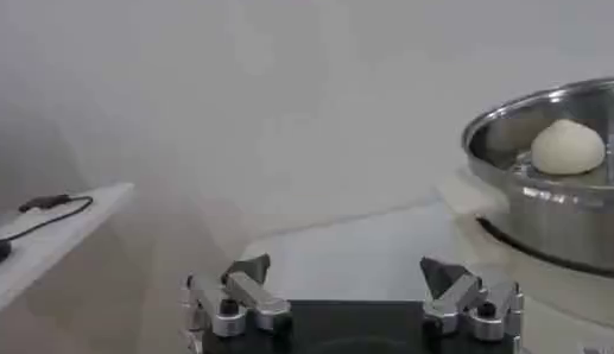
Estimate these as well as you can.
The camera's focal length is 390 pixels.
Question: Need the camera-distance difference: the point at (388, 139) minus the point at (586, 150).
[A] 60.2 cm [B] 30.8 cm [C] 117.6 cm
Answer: [B]

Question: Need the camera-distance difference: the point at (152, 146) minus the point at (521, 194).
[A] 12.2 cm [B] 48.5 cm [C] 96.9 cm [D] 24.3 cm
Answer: [B]

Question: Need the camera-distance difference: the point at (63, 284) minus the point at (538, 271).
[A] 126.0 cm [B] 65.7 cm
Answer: [B]

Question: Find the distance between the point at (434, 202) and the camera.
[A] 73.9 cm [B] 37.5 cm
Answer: [A]

